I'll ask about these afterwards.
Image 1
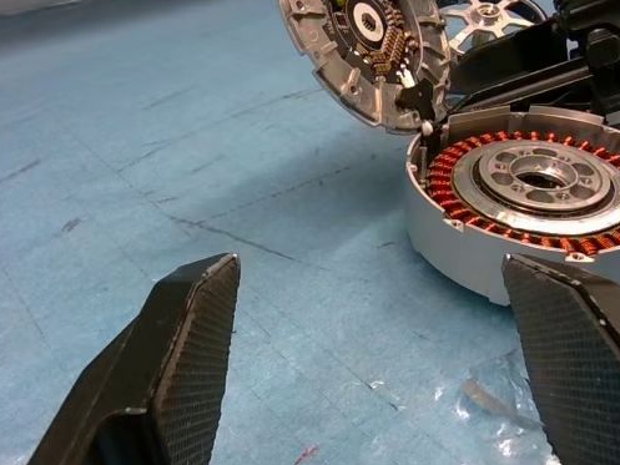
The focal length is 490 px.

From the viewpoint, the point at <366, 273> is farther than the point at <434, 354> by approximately 30 mm.
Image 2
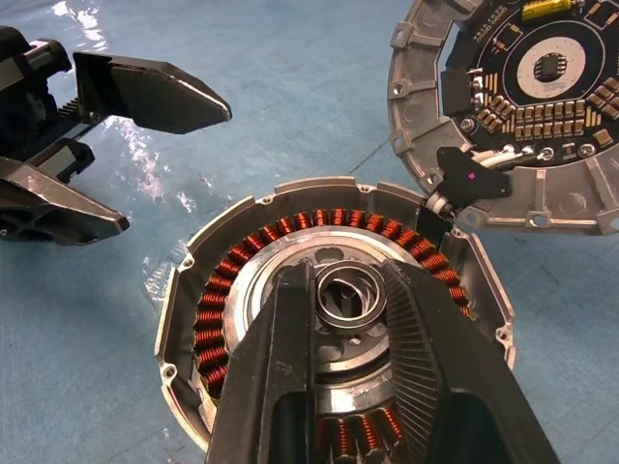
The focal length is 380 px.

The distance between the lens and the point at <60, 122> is 168 mm.
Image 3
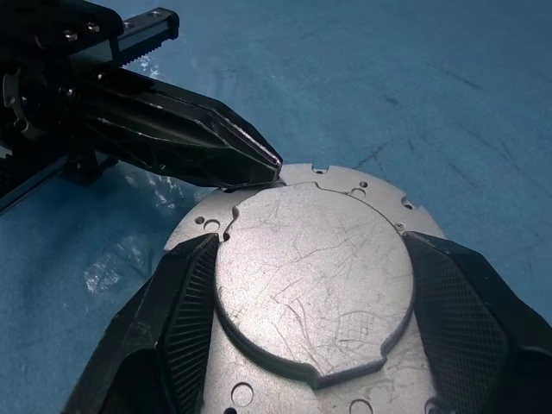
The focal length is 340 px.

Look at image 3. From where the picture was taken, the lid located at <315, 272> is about 95 mm away.
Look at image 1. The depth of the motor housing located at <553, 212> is 153 mm.
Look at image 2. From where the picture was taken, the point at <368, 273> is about 101 mm away.
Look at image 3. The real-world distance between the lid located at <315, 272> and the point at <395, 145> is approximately 127 mm.
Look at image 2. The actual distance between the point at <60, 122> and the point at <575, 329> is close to 218 mm.
